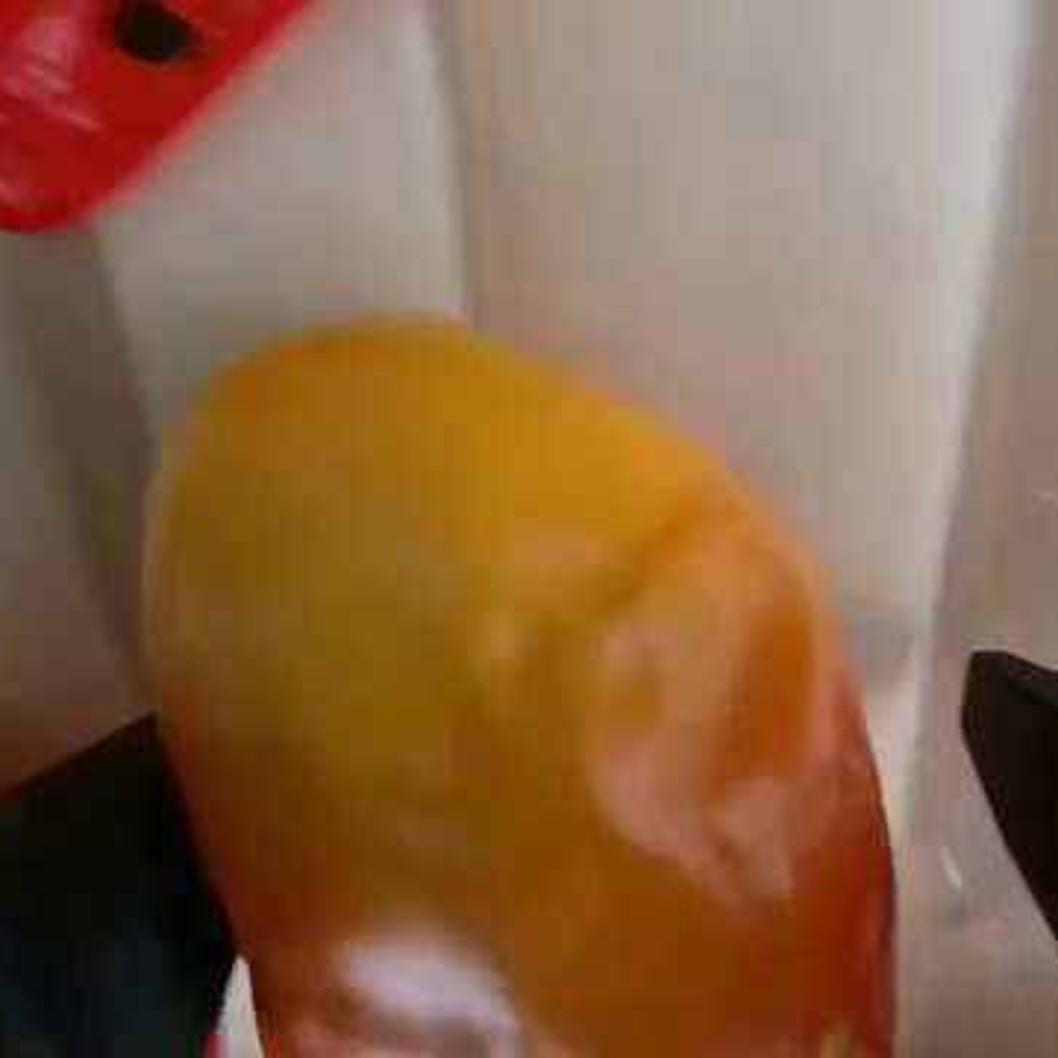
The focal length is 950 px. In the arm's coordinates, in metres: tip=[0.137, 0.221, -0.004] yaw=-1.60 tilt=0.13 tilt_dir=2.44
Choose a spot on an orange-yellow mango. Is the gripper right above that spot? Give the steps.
Orange-yellow mango: pixel (512, 706)
Spot straight below the gripper: (648, 689)
Offset right in the image ≈ -0.012 m
Offset up in the image ≈ 0.023 m
Image right, in the arm's axes = (cos(yaw), sin(yaw)) = (cos(-1.60), sin(-1.60)) = (-0.029, -1.000)
Image up, in the arm's axes = (-sin(yaw), cos(yaw)) = (1.000, -0.029)
Move = offset right × image right + offset up × image up = -0.012 × (-0.029, -1.000) + 0.023 × (1.000, -0.029) = (0.023, 0.011) m
New position = tip + move = (0.137, 0.221) + (0.023, 0.011) = (0.160, 0.232) m
Length of the move = √(0.023² + 0.011²) = 0.025 m
Lined up (within 0.02 m)? 0.025 ≥ 0.02, so no
